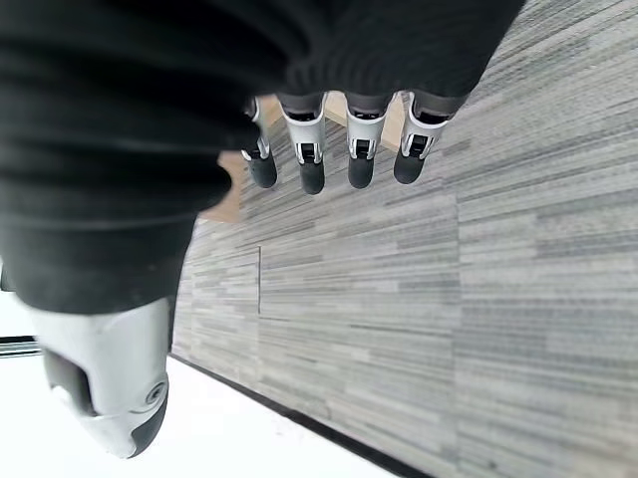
Which one's further back, the surface at column 589, row 354 or the surface at column 299, row 203?
=> the surface at column 299, row 203
Give me the direct distance from the surface at column 492, row 42 to the surface at column 255, row 219. (in millimetres) No need to be exact.
=> approx. 1341 mm
Say the depth of the surface at column 529, row 262. (in millimetres) No need to be exact.
=> approx. 574 mm
Estimate depth: the surface at column 255, row 219. (in millimetres) No need to be exact.
=> approx. 1385 mm
Estimate depth: the surface at column 151, row 257. (in millimetres) No need to be exact.
=> approx. 69 mm
Estimate the depth separation of the surface at column 623, row 372 relative to the surface at column 492, row 42. (in millimetres) No need to be exact.
=> approx. 396 mm
